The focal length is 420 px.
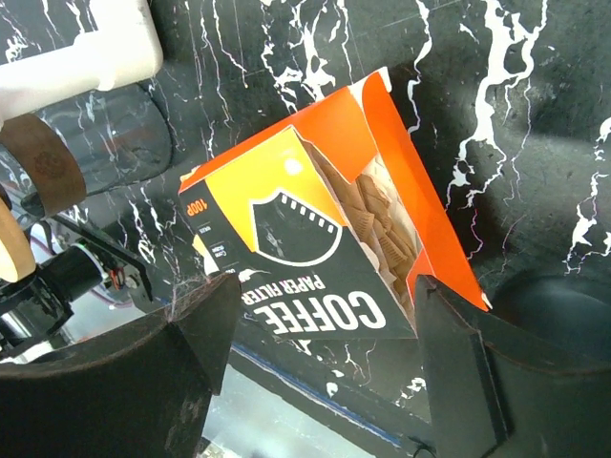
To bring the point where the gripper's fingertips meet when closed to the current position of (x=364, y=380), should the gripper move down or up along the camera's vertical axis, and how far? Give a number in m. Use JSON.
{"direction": "down", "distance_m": 0.122}

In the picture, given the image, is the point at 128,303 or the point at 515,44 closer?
the point at 515,44

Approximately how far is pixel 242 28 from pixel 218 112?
0.220 feet

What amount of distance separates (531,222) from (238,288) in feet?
0.503

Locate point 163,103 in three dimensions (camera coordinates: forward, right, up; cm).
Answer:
(33.3, -10.9, 9.7)

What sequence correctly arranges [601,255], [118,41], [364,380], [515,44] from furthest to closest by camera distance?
[364,380], [118,41], [601,255], [515,44]

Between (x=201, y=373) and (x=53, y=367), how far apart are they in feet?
0.169

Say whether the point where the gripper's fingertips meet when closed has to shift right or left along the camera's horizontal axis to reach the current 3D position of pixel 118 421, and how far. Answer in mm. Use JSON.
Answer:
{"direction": "left", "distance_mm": 39}

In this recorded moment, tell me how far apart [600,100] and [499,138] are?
44 millimetres

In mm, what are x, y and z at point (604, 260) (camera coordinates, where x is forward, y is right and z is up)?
(193, 150, -16)

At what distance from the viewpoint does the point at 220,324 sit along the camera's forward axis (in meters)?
0.131

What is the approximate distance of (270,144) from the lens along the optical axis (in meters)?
0.209

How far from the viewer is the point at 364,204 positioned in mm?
226

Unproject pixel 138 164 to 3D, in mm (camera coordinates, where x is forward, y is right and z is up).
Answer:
(358, -137, 53)

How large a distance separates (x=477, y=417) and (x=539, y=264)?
168 mm

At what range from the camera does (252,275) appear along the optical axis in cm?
28.4

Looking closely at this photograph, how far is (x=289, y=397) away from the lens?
49.5 centimetres

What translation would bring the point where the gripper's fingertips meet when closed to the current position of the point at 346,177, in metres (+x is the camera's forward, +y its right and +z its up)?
(0.059, 0.014, 0.045)

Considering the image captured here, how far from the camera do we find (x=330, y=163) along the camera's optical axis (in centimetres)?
20.4

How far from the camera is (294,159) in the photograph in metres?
0.204

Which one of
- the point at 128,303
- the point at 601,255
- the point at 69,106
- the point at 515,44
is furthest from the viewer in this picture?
the point at 128,303

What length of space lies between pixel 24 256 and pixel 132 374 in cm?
22.8

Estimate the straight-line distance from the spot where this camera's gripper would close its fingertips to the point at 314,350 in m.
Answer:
0.273

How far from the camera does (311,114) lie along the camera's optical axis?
0.658 feet

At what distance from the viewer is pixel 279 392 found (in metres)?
0.505

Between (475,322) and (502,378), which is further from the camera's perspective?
(475,322)

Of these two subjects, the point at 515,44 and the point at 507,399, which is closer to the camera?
the point at 507,399
